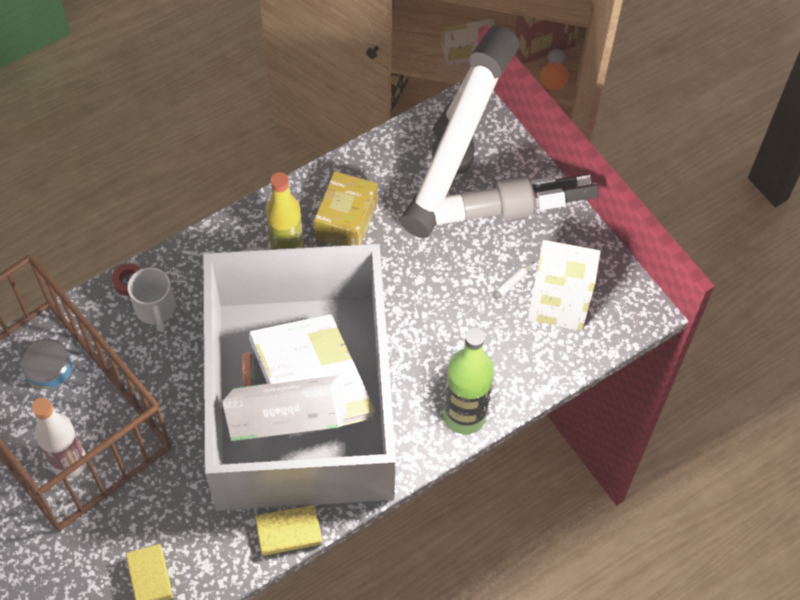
- Find which of the surface at [739, 562] and the can @ [46, 363] lies farther from the camera.
- The surface at [739, 562]
- Find which of the surface at [346, 548] and the mug @ [152, 296] lies farther from the camera.
- The surface at [346, 548]
- what is distance of the bottle @ [468, 386] to the camera
Report lengths in metres.
- 2.33 m
- Is the surface at [324, 202] nearer than 5.9 m to the camera or not?
- Yes
- Can you tell how far the box @ [346, 210] is from the camera, in metres?
- 2.63 m
